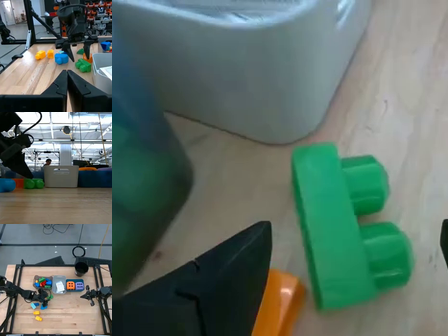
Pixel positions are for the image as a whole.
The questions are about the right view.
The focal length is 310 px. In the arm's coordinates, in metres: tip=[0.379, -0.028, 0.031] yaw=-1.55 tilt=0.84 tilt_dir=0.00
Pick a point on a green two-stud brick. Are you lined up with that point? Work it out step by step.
Green two-stud brick: at (342, 226)
Spot straight below the gripper: (352, 237)
Gap right in the image ~ -0.003 m
Gap up in the image ~ 0.004 m
Image right, in the arm's axes = (cos(yaw), sin(yaw)) = (cos(-1.55), sin(-1.55)) = (0.021, -1.000)
Image up, in the arm's axes = (-sin(yaw), cos(yaw)) = (1.000, 0.021)
Move = gap right * image right + gap up * image up = -0.003 * (0.021, -1.000) + 0.004 * (1.000, 0.021) = (0.004, 0.003) m
Goal = tip + move = (0.379, -0.028) + (0.004, 0.003) = (0.383, -0.025) m
Distance to move = sqrt(0.004**2 + 0.003**2) = 0.005 m
Lined up (within 0.02 m)? 0.005 < 0.02, so yes
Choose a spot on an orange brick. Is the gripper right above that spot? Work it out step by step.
Orange brick: at (277, 299)
Spot straight below the gripper: (352, 237)
Gap right in the image ~ -0.028 m
Gap up in the image ~ -0.020 m
Image right, in the arm's axes = (cos(yaw), sin(yaw)) = (cos(-1.55), sin(-1.55)) = (0.021, -1.000)
Image up, in the arm's axes = (-sin(yaw), cos(yaw)) = (1.000, 0.021)
Move = gap right * image right + gap up * image up = -0.028 * (0.021, -1.000) + (-0.020) * (1.000, 0.021) = (-0.021, 0.028) m
Goal = tip + move = (0.379, -0.028) + (-0.021, 0.028) = (0.358, 0.000) m
Distance to move = sqrt((-0.021)**2 + 0.028**2) = 0.035 m
Lined up (within 0.02 m)? 0.035 >= 0.02, so no
